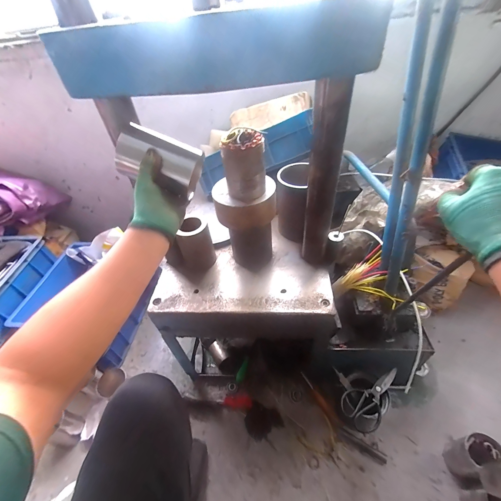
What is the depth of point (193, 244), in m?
0.657
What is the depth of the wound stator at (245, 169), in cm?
54.6
